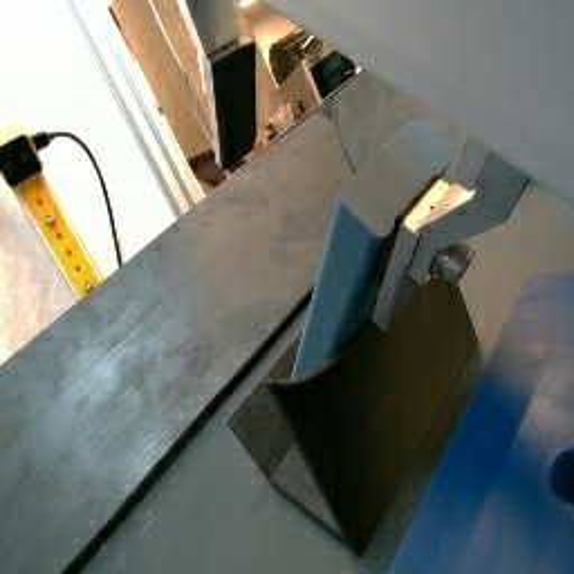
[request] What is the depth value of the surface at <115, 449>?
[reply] The surface at <115, 449> sits about 33.4 cm away.
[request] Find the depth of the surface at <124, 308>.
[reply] It's about 41.5 cm away.
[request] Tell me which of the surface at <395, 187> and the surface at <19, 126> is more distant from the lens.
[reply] The more distant is the surface at <19, 126>.
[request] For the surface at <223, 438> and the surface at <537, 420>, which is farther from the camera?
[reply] the surface at <223, 438>
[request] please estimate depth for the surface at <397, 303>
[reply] Estimated at 11.8 cm.
